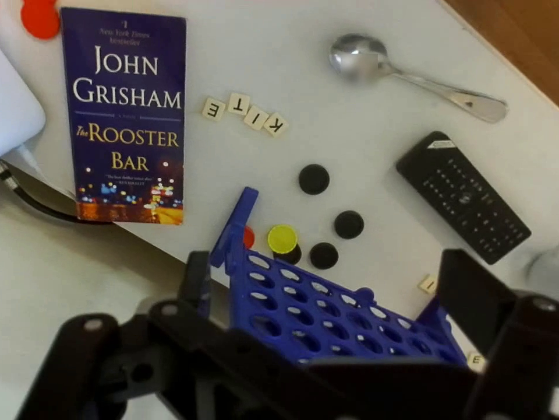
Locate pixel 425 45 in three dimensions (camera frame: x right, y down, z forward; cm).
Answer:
(13.3, -15.0, 40.4)

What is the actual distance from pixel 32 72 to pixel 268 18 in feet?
0.73

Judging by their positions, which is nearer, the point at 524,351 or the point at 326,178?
the point at 524,351

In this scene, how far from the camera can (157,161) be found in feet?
1.31

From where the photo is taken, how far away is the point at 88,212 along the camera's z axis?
0.41 meters

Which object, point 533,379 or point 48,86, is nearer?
point 533,379

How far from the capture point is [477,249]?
1.551ft

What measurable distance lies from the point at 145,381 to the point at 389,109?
0.37m

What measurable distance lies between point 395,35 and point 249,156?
17.4 cm

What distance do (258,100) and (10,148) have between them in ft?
0.73

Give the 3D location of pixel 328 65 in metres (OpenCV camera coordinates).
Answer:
(0.045, -0.134, 0.404)

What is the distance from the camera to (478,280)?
0.14m

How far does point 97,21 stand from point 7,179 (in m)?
0.17

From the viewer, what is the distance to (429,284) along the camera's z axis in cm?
51.3

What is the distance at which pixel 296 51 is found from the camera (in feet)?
1.30

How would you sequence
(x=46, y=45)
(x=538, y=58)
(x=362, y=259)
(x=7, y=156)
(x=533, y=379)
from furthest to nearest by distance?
(x=538, y=58)
(x=362, y=259)
(x=7, y=156)
(x=46, y=45)
(x=533, y=379)

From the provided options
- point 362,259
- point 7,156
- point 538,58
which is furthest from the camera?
point 538,58

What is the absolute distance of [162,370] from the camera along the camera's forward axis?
0.11 metres

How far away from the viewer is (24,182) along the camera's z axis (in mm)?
429

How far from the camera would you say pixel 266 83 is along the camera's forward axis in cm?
40.6

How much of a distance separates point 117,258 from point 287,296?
0.21m

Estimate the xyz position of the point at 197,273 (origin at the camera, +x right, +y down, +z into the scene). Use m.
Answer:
(-0.026, 0.020, 0.134)

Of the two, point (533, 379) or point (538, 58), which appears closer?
point (533, 379)
